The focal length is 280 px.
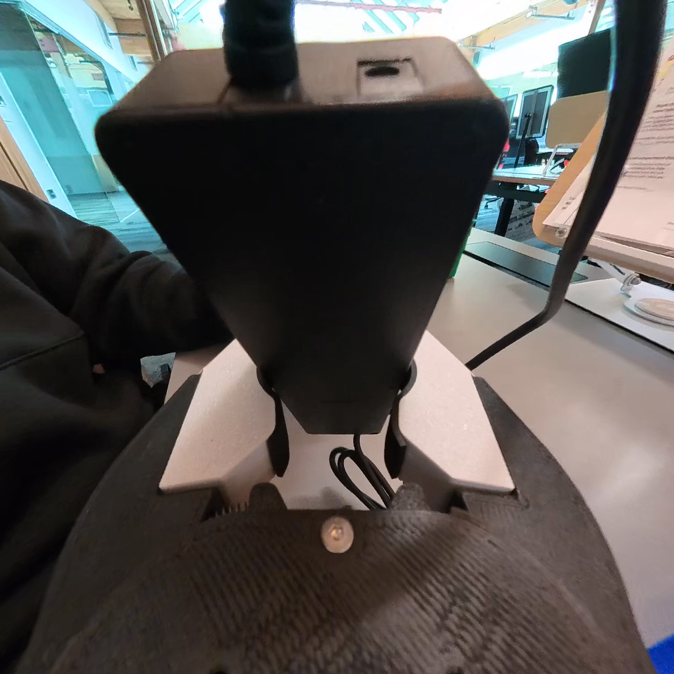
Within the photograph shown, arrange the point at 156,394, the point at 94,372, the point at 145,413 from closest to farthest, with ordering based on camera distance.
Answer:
the point at 145,413
the point at 94,372
the point at 156,394

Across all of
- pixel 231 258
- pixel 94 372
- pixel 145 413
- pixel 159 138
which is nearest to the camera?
pixel 159 138

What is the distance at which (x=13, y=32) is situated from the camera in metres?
3.344

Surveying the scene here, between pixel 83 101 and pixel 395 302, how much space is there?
644.5cm

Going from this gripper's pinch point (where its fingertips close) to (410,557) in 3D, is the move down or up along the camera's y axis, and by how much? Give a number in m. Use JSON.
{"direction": "down", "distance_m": 0.051}

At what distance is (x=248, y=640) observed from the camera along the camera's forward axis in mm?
39

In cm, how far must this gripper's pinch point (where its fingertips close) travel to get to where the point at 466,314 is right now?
33.3

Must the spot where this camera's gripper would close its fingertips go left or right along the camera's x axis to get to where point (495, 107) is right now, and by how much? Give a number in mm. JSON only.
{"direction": "right", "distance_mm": 19}

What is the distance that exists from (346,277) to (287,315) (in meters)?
0.018

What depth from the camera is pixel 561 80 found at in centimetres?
149.0

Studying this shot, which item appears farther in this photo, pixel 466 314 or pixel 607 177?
pixel 466 314

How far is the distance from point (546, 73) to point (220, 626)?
23.589 ft

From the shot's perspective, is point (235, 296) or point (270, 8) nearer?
point (270, 8)

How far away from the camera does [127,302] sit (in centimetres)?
34.7

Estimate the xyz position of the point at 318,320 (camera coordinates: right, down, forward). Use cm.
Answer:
(-0.4, -0.4, 6.9)

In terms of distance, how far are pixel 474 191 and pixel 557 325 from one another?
17.65 inches

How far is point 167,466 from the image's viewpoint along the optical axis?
0.064m

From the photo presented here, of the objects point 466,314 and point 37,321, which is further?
point 466,314

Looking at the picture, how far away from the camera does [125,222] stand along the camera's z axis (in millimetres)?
4427

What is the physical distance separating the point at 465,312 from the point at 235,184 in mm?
441

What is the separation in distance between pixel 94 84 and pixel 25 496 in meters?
6.694

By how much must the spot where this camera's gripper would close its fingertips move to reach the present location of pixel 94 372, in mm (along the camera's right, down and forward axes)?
(-306, 59, 204)

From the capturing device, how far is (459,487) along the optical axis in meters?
0.062

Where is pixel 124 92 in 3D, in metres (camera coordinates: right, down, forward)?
(-3.628, -4.172, 4.819)

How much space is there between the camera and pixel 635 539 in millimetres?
183

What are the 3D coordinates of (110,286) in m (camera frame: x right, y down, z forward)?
(-0.279, -0.062, 0.348)

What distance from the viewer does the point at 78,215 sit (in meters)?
4.142
